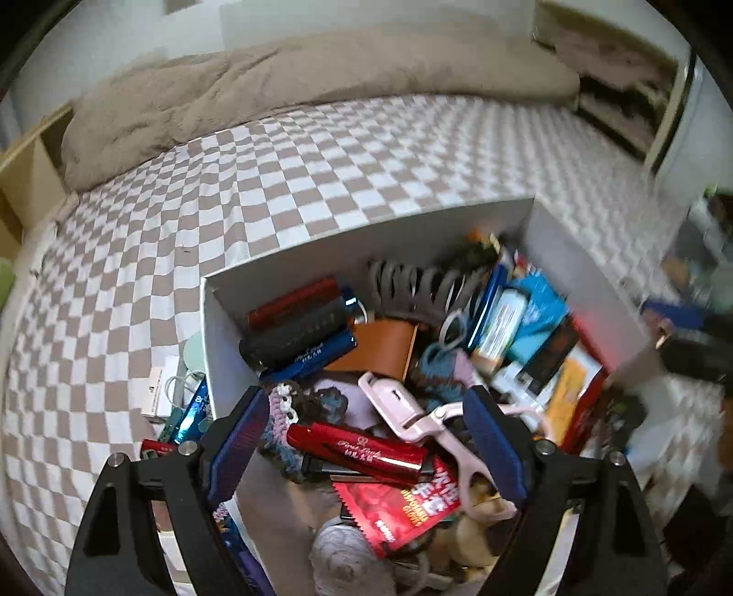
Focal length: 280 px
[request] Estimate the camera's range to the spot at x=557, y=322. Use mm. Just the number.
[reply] 201
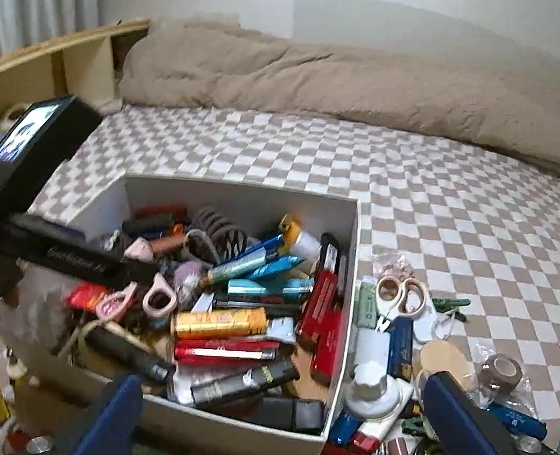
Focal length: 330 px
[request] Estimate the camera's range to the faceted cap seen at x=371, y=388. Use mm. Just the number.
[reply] 244
